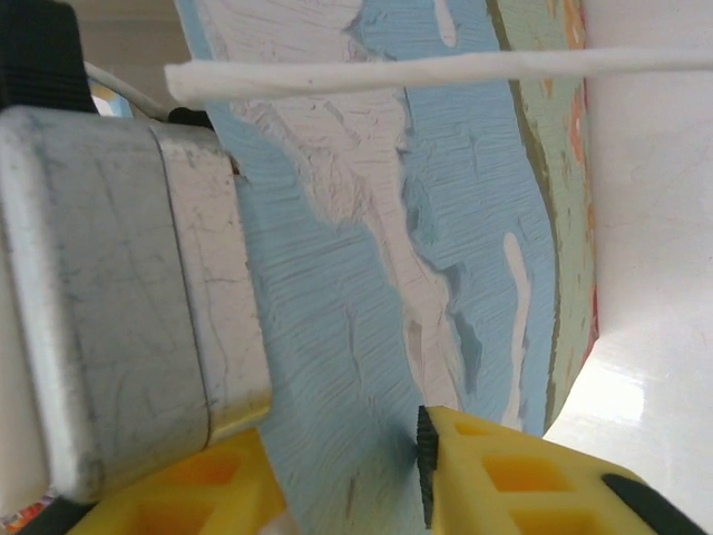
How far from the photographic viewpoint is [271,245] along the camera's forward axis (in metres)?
0.07

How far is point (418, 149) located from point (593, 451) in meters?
0.29

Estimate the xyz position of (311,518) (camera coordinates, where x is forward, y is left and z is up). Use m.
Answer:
(0.072, 0.007, -0.042)

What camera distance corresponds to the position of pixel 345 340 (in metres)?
0.08

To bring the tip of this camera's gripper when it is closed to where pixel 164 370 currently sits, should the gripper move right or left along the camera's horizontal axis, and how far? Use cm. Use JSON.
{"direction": "left", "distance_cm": 2.2}

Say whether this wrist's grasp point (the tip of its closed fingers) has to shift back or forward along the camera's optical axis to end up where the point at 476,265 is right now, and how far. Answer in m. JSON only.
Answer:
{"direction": "forward", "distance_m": 0.032}

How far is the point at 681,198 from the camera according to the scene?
0.24 m

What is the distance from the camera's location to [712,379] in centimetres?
25.3

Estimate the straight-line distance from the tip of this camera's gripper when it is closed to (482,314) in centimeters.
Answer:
5.5

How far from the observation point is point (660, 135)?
24.1 cm

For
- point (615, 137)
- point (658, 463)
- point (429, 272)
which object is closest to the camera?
point (429, 272)

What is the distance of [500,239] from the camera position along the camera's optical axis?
136 mm

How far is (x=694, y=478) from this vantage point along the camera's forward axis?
269 mm

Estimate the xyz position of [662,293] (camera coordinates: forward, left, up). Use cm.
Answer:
(25.7, -18.3, -1.5)

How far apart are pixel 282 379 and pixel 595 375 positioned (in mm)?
282

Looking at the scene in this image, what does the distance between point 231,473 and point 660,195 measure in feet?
0.90

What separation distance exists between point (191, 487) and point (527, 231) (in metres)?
0.13

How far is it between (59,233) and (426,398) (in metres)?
0.09

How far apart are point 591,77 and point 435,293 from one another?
216 mm

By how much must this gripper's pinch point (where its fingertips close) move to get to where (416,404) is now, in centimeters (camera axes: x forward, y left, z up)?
(0.6, -1.3, 0.2)

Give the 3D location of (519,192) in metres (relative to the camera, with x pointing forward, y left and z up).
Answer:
(0.145, -0.055, 0.025)

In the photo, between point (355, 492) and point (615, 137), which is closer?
point (355, 492)

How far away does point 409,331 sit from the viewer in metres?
0.10

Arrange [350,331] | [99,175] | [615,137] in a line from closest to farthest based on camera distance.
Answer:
1. [99,175]
2. [350,331]
3. [615,137]

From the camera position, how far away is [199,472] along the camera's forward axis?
66mm

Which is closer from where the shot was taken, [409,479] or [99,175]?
[99,175]

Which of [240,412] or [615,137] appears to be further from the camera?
[615,137]
